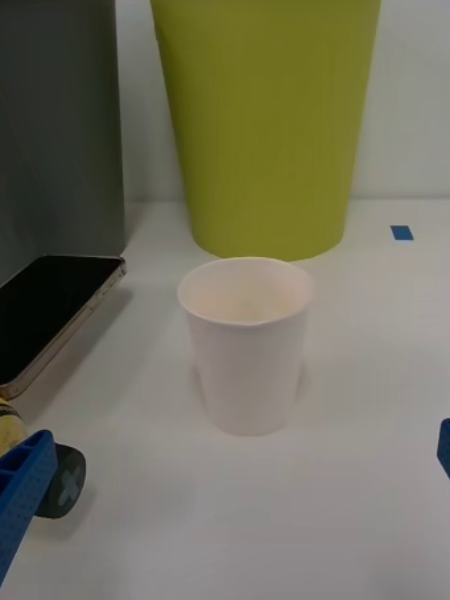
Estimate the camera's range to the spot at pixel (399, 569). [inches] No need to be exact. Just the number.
9

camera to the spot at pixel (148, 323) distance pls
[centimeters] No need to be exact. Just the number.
40

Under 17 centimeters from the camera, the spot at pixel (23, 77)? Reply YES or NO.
NO.

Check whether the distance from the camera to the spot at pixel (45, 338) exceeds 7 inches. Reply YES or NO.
YES.

